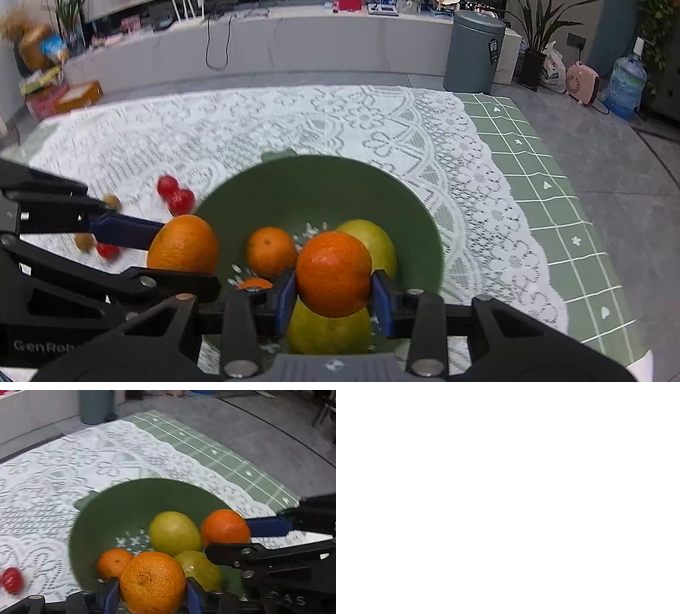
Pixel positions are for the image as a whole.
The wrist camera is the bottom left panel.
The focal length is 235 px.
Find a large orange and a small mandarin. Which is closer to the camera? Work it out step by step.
Large orange: at (153, 584), depth ≈ 13.4 cm
Small mandarin: at (115, 564), depth ≈ 26.4 cm
Depths: 13.4 < 26.4
Closer to the camera: large orange
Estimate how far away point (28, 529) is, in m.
0.328
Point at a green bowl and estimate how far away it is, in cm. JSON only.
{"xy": [122, 503], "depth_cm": 30.1}
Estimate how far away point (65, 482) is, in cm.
40.6
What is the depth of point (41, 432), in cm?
133.5
